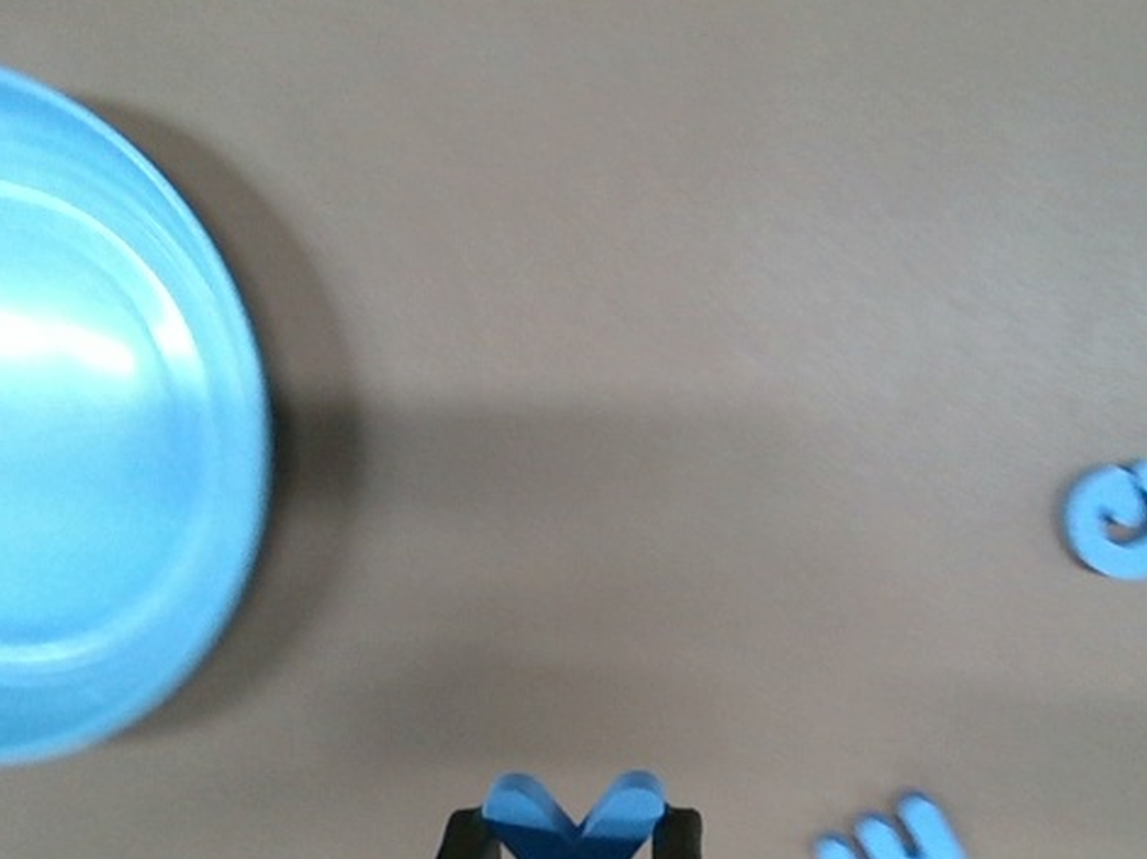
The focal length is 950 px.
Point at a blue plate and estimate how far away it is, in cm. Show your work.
Location: (59, 400)
Opposite edges: (60, 96), (60, 753)
Apparent size = 753 - 96 = 657 px
Physical size ≈ 18.1 cm
Distance from the camera = focal length * physical size / apparent size = 950 * 18.1 / 657 = 26.2 cm
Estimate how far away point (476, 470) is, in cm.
27.6
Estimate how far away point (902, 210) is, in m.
0.255
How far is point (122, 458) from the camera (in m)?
0.280
